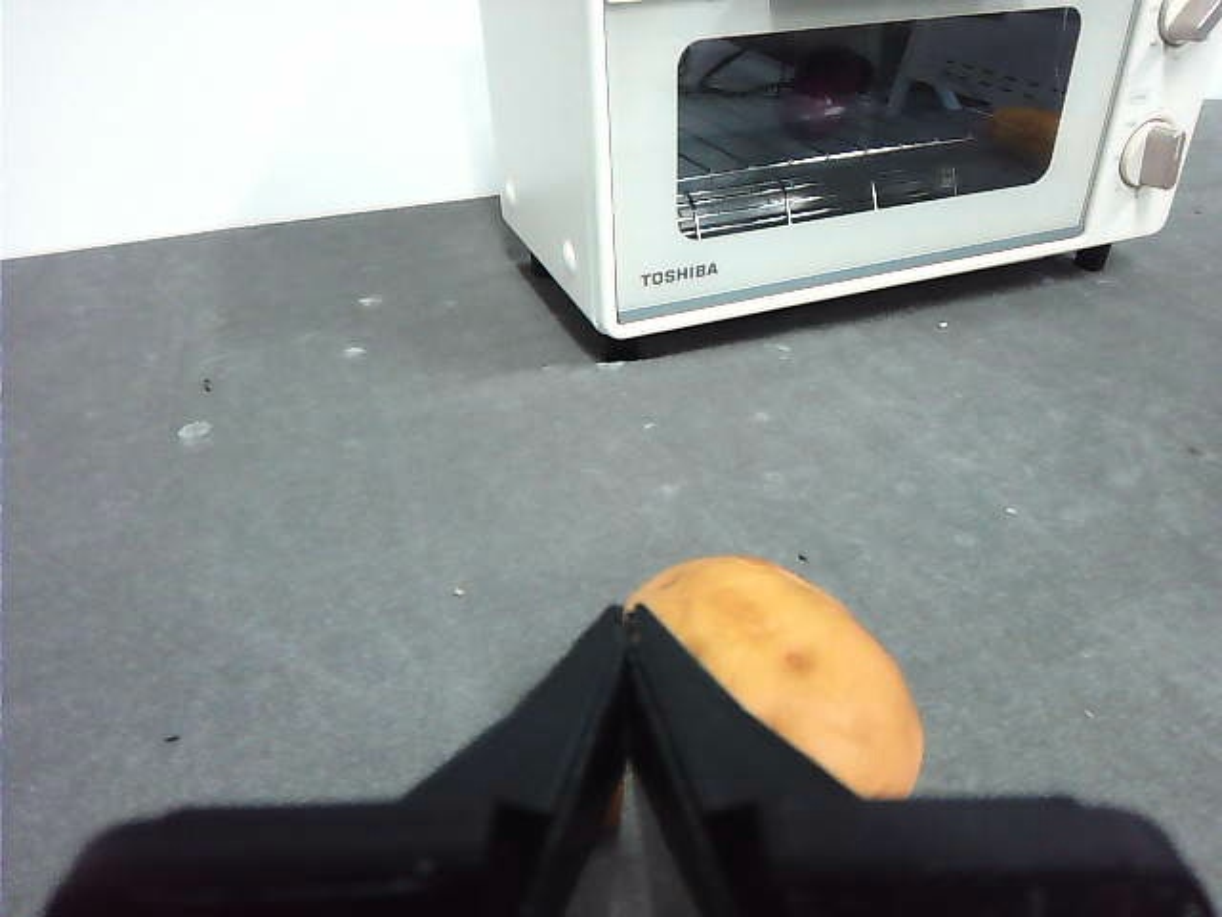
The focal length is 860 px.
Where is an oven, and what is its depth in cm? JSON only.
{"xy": [841, 144], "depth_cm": 43.4}
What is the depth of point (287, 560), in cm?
33.6
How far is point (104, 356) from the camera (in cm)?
49.6
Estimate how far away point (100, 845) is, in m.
0.06
